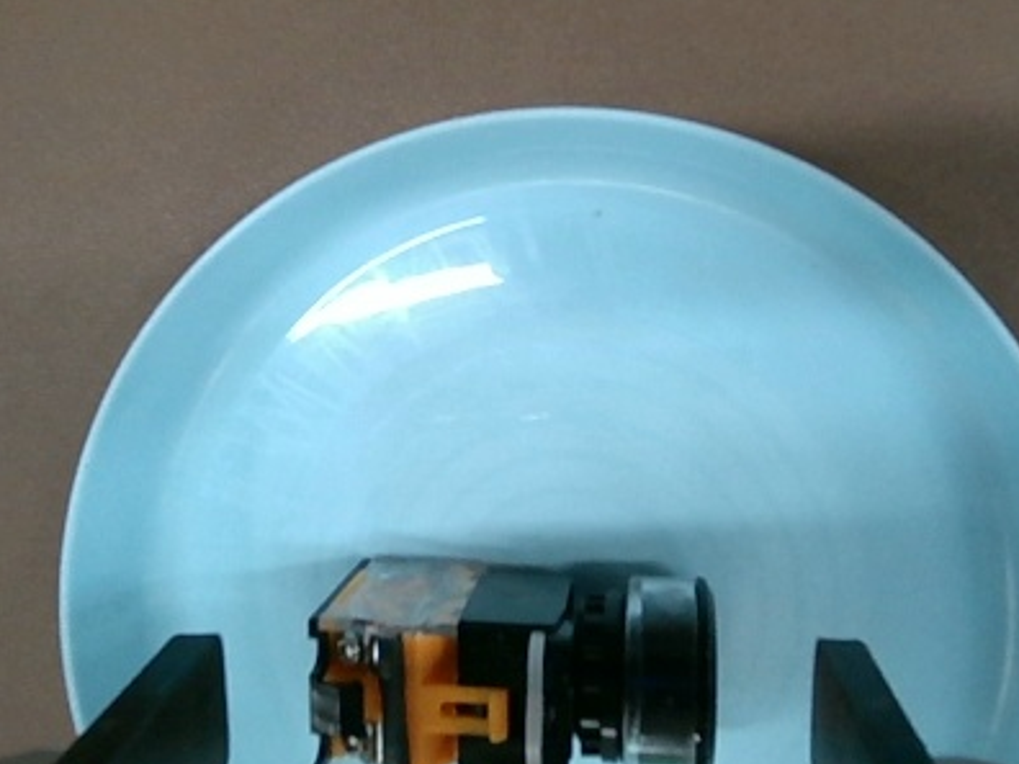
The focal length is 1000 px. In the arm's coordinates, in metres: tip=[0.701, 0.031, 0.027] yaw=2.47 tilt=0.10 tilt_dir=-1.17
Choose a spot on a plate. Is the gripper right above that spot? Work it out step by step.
Plate: at (536, 333)
Going straight down, the gripper lands at: (519, 694)
Error right in the picture ≈ 0.001 m
Error up in the picture ≈ 0.058 m
Picture right, in the arm's axes = (cos(yaw), sin(yaw)) = (cos(2.47), sin(2.47)) = (-0.783, 0.622)
Picture up, in the arm's axes = (-sin(yaw), cos(yaw)) = (-0.622, -0.783)
Move = error right × picture right + error up × picture up = 0.001 × (-0.783, 0.622) + 0.058 × (-0.622, -0.783) = (-0.037, -0.045) m
Target = tip + move = (0.701, 0.031) + (-0.037, -0.045) = (0.664, -0.014) m
Length of the move = √((-0.037)² + (-0.045)²) = 0.058 m
Lined up (within 0.02 m)? 0.058 ≥ 0.02, so no
